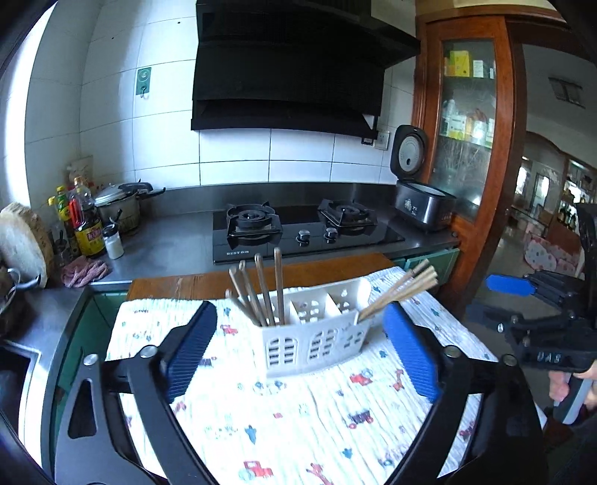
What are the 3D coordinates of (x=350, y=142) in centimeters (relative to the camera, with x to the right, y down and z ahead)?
(25.8, -52.0, 112.1)

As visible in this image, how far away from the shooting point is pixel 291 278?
0.60m

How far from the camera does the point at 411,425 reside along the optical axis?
0.24 metres

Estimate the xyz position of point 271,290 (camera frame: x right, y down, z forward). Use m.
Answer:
(-0.072, 0.120, 0.547)

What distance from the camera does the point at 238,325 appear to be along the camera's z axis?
1.430 ft

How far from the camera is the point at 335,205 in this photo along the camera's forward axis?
41.33 inches

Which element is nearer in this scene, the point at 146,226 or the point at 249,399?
the point at 249,399

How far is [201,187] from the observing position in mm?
963

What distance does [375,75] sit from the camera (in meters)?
0.88

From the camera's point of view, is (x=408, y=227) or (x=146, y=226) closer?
(x=146, y=226)

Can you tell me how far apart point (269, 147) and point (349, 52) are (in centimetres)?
60.1

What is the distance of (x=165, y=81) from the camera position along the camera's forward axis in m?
0.69

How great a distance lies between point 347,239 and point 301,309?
1.793 feet

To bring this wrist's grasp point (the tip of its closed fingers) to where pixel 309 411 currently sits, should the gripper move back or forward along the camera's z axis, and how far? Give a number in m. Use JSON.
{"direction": "forward", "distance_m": 0.150}

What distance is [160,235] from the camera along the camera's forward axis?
771 millimetres

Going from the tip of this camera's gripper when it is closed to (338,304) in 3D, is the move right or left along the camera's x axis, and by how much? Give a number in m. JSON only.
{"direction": "right", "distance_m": 0.064}

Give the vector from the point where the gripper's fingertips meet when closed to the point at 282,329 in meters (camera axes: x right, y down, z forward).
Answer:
(-0.024, 0.076, 0.144)

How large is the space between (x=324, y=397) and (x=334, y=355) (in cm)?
7.5

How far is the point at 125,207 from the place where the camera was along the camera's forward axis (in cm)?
71.0

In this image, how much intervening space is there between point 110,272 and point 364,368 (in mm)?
750

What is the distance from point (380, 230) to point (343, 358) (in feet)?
2.29

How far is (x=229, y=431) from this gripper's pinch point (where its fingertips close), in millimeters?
282

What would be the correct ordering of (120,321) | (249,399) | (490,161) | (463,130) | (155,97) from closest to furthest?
(249,399) < (120,321) < (155,97) < (490,161) < (463,130)

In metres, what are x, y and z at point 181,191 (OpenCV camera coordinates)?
(-0.545, -0.228, 0.933)

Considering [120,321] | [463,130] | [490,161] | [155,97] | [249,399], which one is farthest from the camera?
[463,130]

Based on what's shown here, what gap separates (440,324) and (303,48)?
1.11 metres
